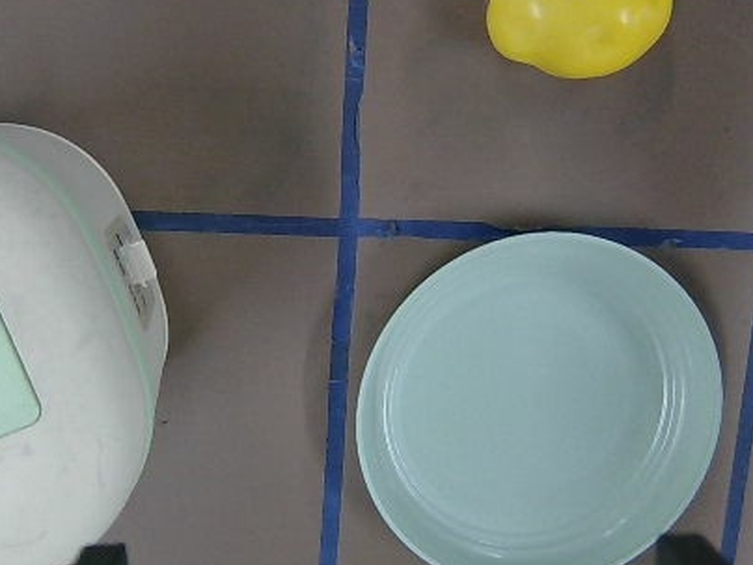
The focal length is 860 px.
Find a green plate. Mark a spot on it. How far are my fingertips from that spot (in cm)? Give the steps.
Where the fingertips would meet: at (388, 562), depth ≈ 16.0 cm
Green plate: at (539, 407), depth ≈ 47.9 cm
Forward = object depth - fingertip depth = 47.9 - 16.0 = 31.9 cm
Right of the fingertips ≈ 10.6 cm
Down from the fingertips ≈ 3.4 cm
Distance = sqrt(forward^2 + right^2 + down^2) = sqrt(31.9^2 + 10.6^2 + 3.4^2) = 33.8 cm
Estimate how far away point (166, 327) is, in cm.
42.2
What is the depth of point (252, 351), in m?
0.47
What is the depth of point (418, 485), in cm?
47.4
